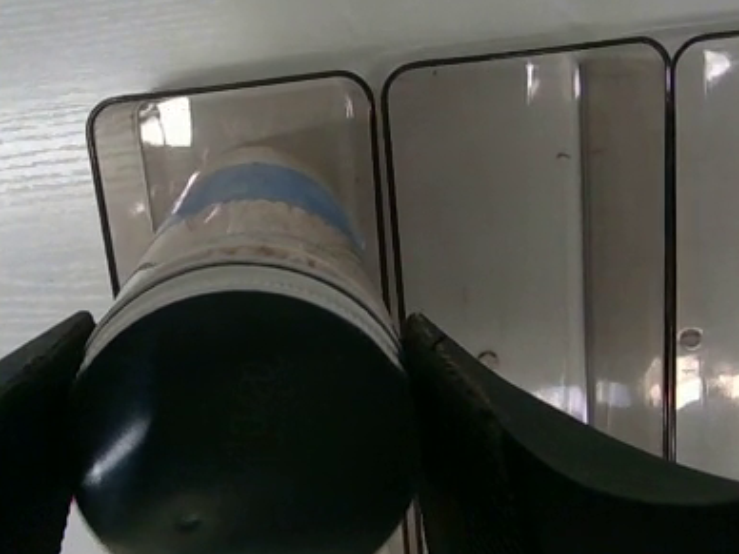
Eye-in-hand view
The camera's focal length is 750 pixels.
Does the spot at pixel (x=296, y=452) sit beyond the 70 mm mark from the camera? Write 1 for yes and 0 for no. 1
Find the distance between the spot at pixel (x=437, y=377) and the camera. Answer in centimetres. From the viewpoint of this photo, the spot at pixel (x=437, y=377) is 12 cm away.
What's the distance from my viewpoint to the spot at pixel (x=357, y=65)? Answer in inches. The range from the camera to the spot at pixel (x=357, y=65) is 10 in.
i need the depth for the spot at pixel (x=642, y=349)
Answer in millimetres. The estimated depth of the spot at pixel (x=642, y=349) from the camera is 301 mm.
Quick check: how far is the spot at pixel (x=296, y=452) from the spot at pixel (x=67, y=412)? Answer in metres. The vector from the spot at pixel (x=296, y=452) to the spot at pixel (x=67, y=412) has a length of 0.04 m.
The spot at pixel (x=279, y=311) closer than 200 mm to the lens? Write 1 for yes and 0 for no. 1
